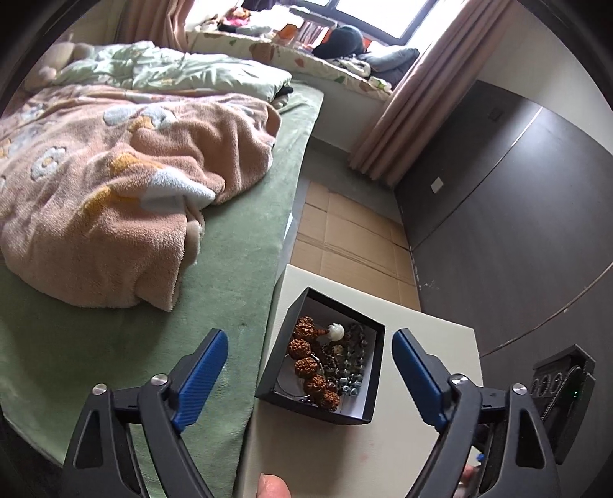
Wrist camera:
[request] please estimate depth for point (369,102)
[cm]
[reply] Approximately 126.0 cm.
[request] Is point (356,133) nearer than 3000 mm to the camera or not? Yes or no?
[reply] Yes.
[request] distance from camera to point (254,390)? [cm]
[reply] Approximately 21.4 cm.
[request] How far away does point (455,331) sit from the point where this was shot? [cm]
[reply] Approximately 39.4 cm.
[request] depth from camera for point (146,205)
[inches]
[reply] Approximately 7.7 in.
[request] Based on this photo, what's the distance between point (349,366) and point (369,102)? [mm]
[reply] Approximately 1617 mm.
